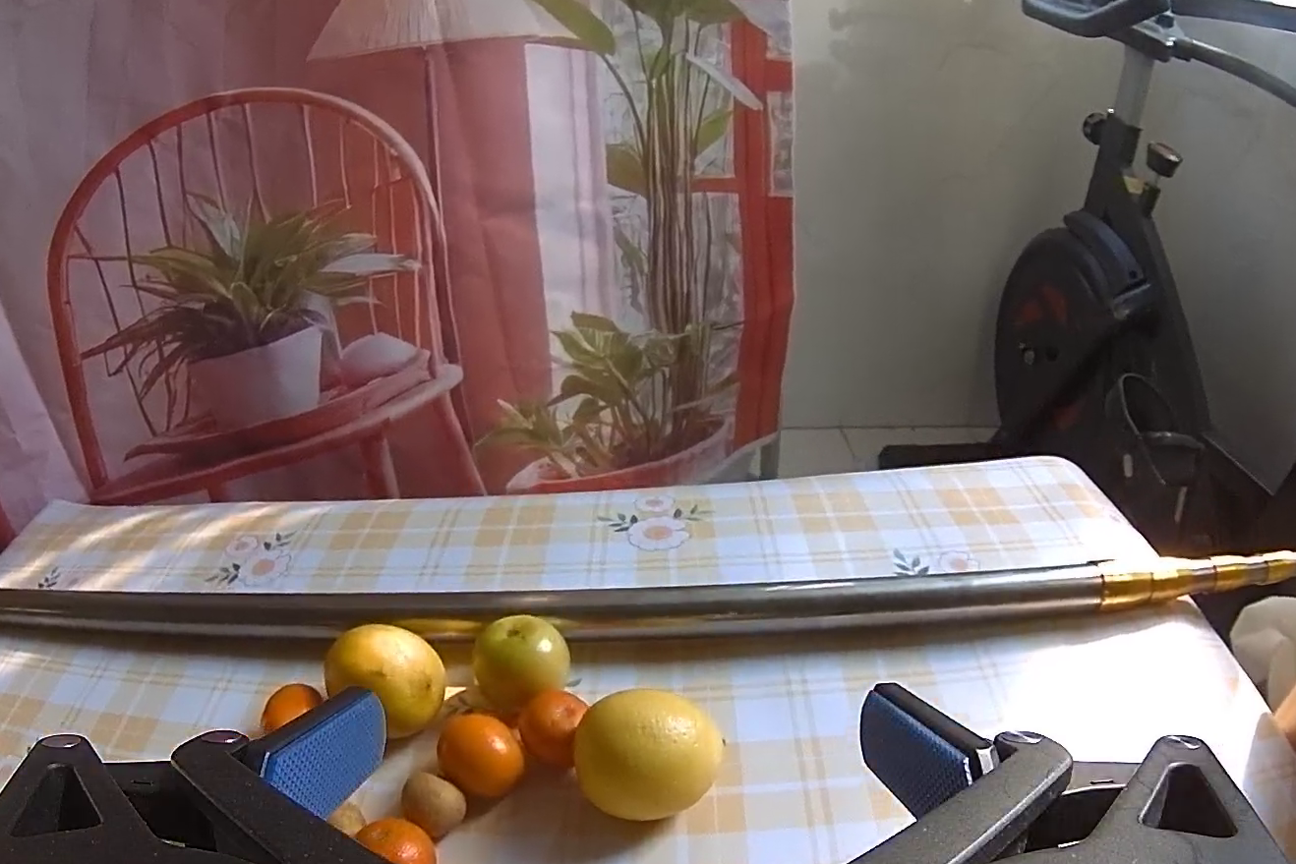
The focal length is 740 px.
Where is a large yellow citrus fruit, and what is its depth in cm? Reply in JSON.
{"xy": [648, 751], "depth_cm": 27.5}
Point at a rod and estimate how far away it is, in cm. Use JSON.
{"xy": [620, 613], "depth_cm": 37.3}
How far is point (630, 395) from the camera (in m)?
0.936
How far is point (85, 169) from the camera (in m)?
0.465
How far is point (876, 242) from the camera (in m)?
1.267
